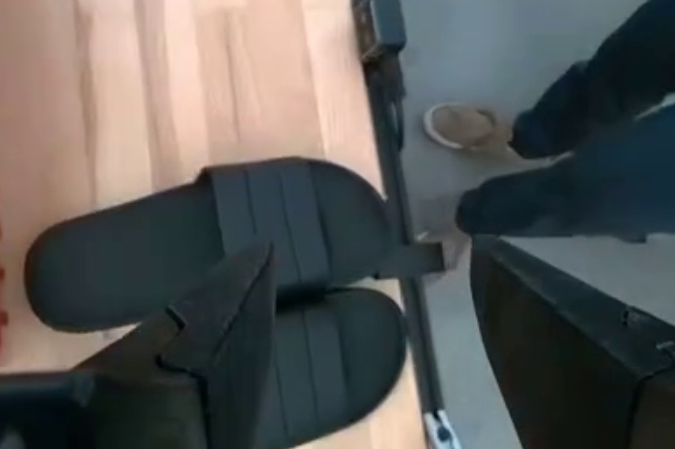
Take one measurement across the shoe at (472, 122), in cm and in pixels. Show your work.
Real size: about 10.4 cm
Endpoints: (468, 150), (475, 107)
Size in pixels = sqrt((475 - 468)^2 + (150 - 107)^2) = 44 px
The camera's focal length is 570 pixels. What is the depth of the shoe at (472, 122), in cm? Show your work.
Distance = focal length * real size / size in pixels = 570 * 10.4 / 44 = 134.7 cm
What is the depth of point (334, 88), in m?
0.48
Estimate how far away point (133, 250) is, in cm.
40.0
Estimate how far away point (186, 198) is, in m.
0.41
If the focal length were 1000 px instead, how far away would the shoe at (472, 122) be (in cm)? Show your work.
Distance = focal length * real size / size in pixels = 1000 * 10.4 / 44 = 236.4 cm
